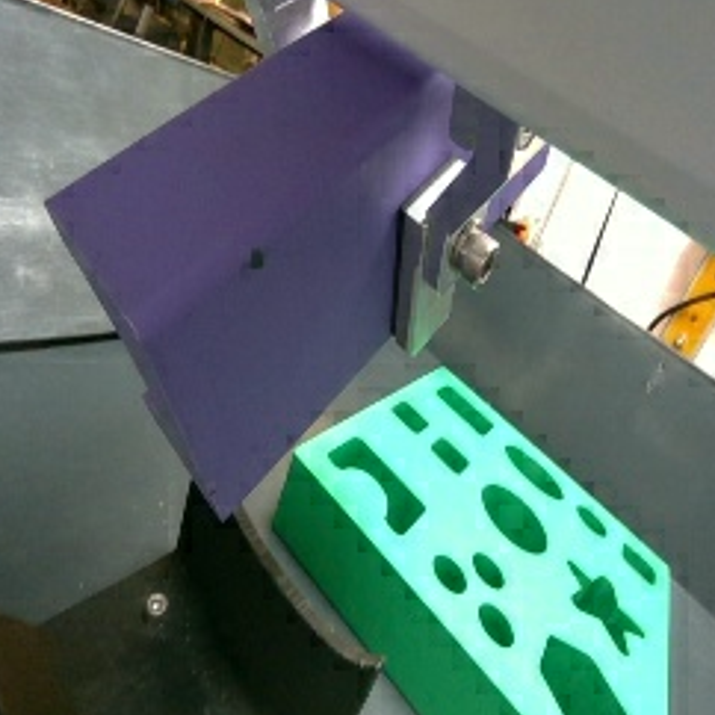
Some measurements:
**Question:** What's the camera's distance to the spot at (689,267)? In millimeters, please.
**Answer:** Around 538 millimeters.

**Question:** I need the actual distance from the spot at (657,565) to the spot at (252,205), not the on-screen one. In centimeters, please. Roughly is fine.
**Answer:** 42 centimeters

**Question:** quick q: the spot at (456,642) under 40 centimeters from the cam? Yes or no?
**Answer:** yes

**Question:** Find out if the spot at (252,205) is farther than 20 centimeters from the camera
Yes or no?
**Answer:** no

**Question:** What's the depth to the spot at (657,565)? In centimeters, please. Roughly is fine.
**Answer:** The camera is 37 centimeters from the spot at (657,565).

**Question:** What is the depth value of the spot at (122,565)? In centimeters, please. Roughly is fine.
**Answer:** About 24 centimeters.

